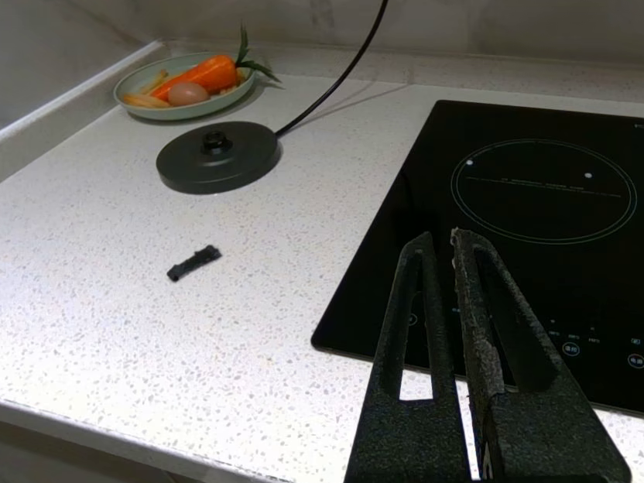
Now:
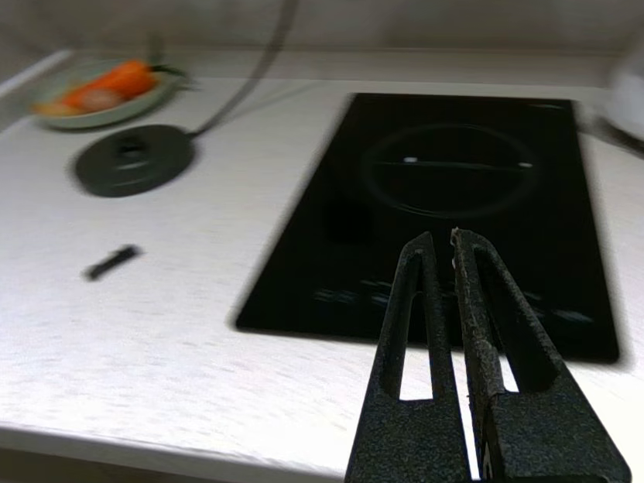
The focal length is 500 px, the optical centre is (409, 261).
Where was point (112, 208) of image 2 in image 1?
[195, 206]
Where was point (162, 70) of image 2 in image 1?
[250, 65]
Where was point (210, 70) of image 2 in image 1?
[297, 69]
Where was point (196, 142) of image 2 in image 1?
[280, 142]
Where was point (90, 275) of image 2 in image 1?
[171, 274]
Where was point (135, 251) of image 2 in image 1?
[216, 253]
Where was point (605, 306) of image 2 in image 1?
out of view
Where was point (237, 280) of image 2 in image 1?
[317, 294]
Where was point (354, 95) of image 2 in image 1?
[440, 102]
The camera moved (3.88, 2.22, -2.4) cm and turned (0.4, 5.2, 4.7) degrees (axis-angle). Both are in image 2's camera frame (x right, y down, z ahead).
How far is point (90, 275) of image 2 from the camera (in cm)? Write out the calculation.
In image 1: (171, 274)
Lens distortion: small
Without the rotation = (171, 274) rotated by (-0.4, -5.2, -4.7) degrees = (115, 301)
Shift in y = 301 - 275 = 26 px
Pixels from centre = 301 - 261 = 40 px
Depth = (focal length * move down - pixels from centre * move ahead) / shift = (500 * 2.22 - 40 * (-2.4)) / 26 = (1110 - (-96)) / 26 = 1206 / 26 = 46.4 cm
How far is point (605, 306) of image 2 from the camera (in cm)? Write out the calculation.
In image 1: out of view, so can't triangulate
Depth ≈ 40.2 cm
